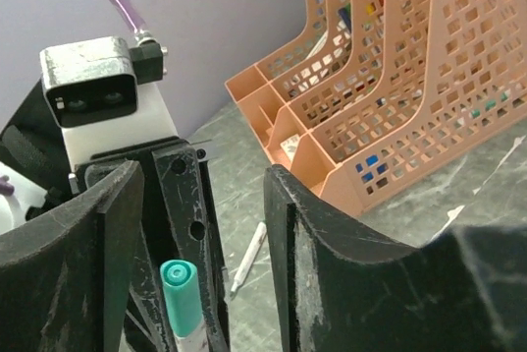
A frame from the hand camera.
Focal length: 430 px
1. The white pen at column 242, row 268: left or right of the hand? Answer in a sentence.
Relative to the gripper, the white pen at column 242, row 268 is on the right.
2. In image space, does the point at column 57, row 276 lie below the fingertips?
Yes.
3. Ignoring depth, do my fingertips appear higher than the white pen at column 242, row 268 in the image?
Yes.
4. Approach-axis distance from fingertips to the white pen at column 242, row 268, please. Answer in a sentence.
Only counting the approach direction, the white pen at column 242, row 268 is forward of the fingertip plane by 0.125 meters.
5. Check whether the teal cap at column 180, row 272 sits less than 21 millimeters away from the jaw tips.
no
